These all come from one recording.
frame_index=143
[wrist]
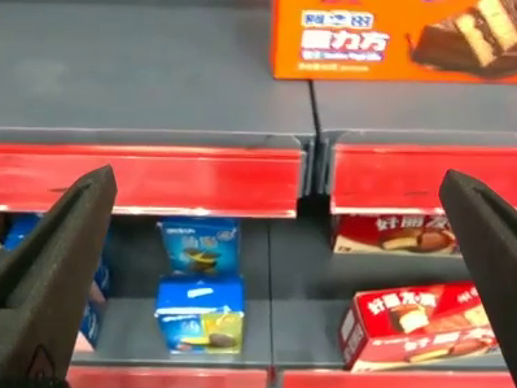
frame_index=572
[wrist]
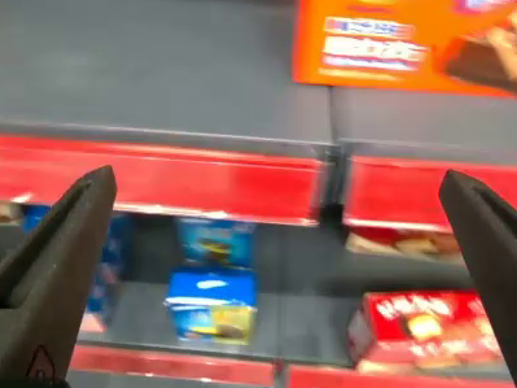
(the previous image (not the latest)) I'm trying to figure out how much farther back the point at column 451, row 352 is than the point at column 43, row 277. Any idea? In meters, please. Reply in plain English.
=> By about 0.442 metres.
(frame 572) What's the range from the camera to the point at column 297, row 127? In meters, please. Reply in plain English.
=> I'd say 0.238 metres.
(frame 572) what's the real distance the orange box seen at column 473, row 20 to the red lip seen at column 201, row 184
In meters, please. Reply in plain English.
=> Straight line: 0.167 metres.
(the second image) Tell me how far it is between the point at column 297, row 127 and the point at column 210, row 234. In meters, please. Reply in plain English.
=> Estimated: 0.329 metres.
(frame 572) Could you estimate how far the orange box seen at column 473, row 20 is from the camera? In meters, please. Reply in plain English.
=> Somewhere near 0.223 metres.
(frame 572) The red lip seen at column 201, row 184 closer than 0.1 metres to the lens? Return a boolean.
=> False
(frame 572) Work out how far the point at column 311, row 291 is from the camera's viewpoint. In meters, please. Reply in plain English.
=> It's 0.601 metres away.
